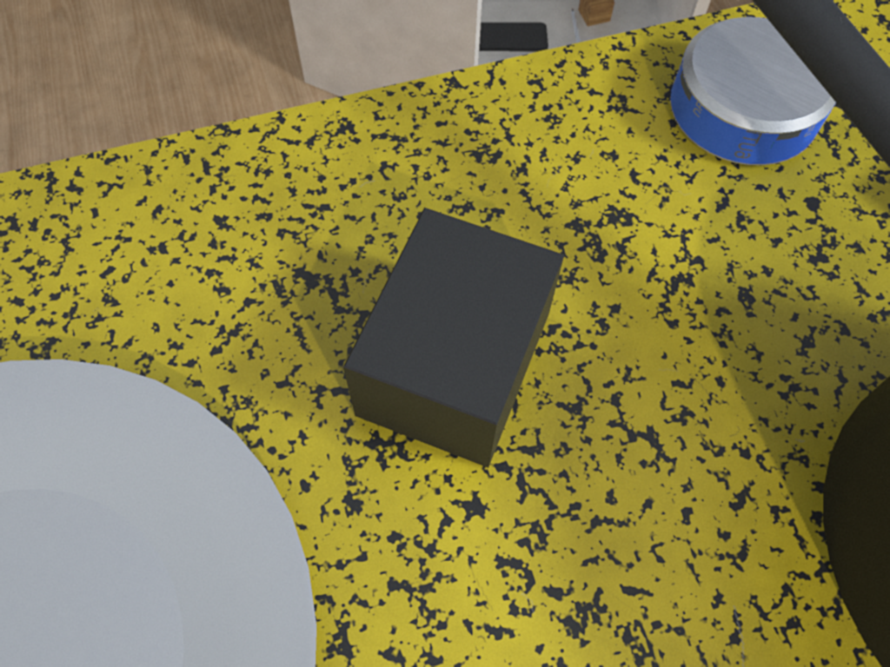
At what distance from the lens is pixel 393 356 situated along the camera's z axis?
33.6 centimetres

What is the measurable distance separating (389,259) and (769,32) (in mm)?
249

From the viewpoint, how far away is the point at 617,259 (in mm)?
427

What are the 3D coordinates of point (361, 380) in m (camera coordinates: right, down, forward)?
(-0.035, 0.020, 0.340)

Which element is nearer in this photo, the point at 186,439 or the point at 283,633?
the point at 283,633

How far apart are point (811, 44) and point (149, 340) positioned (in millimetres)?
325

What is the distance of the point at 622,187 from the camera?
0.45 metres

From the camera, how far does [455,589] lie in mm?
349

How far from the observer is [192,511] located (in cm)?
35.2

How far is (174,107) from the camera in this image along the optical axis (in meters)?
1.49

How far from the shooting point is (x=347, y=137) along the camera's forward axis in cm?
46.2

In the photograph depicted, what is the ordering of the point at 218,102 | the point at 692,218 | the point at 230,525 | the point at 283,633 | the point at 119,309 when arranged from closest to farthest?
the point at 283,633
the point at 230,525
the point at 119,309
the point at 692,218
the point at 218,102

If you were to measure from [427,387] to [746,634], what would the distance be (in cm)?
17.1

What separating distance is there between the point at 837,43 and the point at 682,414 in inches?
6.77

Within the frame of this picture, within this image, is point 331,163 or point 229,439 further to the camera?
point 331,163

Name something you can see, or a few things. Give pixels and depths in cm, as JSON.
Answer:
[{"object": "can", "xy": [747, 94], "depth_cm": 43.4}]

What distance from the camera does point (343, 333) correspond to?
1.328ft

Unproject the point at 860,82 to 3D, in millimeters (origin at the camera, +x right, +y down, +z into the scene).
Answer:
(160, -97, 314)
